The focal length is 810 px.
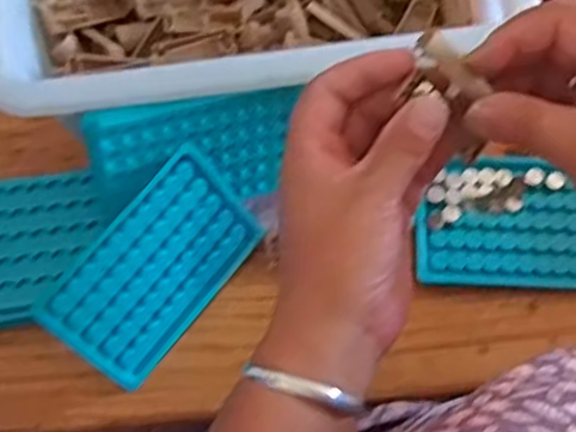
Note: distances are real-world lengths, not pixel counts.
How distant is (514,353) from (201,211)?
222mm

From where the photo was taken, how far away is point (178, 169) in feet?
1.60

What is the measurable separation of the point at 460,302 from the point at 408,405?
76 mm

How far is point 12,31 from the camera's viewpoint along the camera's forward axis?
484 millimetres

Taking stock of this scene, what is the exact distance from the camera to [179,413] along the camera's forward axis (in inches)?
19.86

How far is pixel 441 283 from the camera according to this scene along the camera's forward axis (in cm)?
52.1

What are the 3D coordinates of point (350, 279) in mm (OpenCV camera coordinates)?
(27, 27, 346)

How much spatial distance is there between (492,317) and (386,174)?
21.3 cm

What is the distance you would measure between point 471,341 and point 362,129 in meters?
0.20

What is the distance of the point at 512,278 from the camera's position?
0.53m

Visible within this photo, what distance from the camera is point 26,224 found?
0.52m

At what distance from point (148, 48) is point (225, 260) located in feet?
0.46

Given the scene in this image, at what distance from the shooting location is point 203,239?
515 mm

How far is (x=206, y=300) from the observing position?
532 millimetres

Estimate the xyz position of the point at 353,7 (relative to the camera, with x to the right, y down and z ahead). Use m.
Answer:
(0.043, -0.135, 0.532)

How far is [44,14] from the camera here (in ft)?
1.68

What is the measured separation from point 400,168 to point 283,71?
135 mm

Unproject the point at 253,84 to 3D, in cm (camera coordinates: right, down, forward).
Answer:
(-1.9, -7.4, 46.4)
